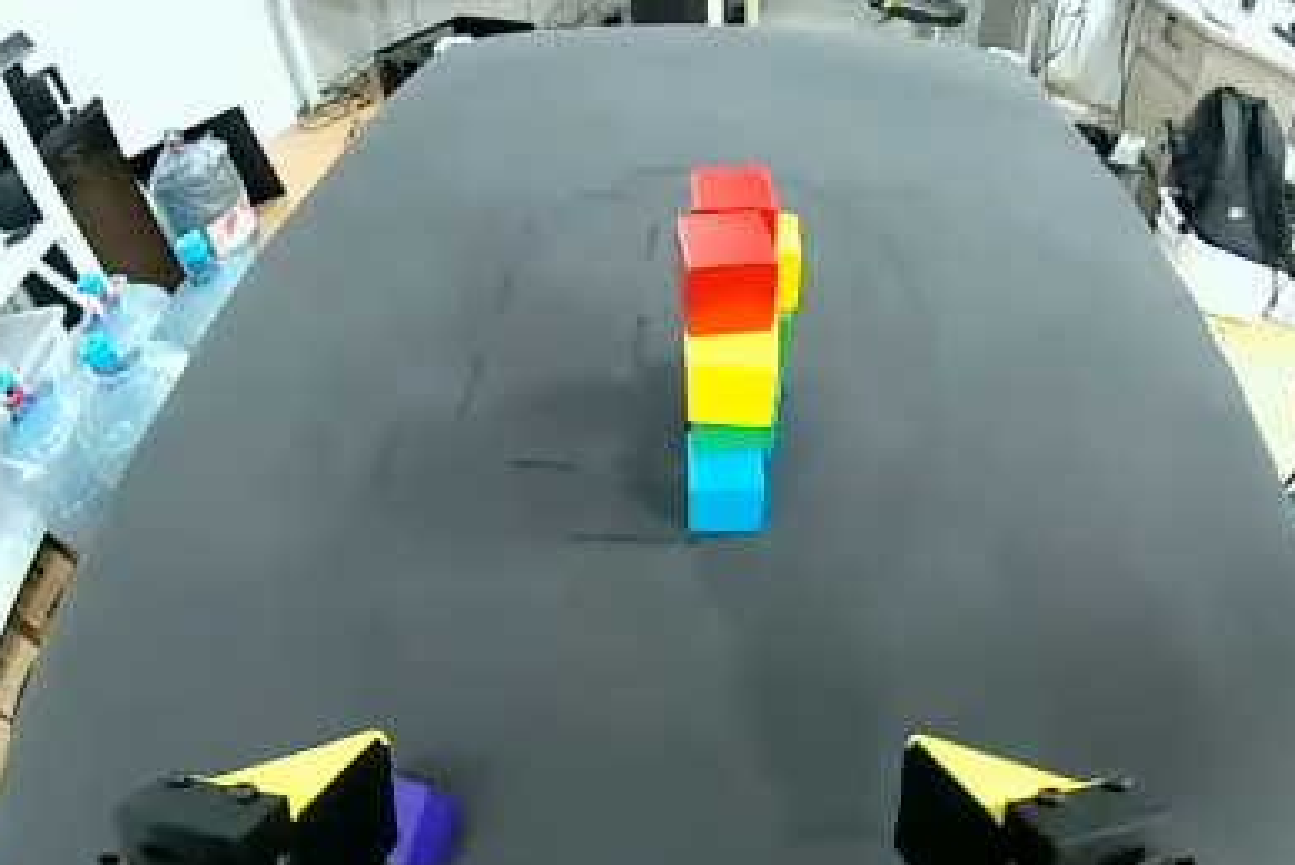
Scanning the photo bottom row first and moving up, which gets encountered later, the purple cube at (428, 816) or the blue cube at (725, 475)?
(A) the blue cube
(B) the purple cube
(A) the blue cube
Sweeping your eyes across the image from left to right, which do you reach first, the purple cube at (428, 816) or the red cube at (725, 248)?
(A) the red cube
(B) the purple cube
(B) the purple cube
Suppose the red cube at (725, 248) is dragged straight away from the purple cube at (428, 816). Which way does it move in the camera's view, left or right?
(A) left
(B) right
(B) right
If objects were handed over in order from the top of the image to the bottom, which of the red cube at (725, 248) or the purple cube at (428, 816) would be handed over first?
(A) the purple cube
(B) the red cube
(B) the red cube
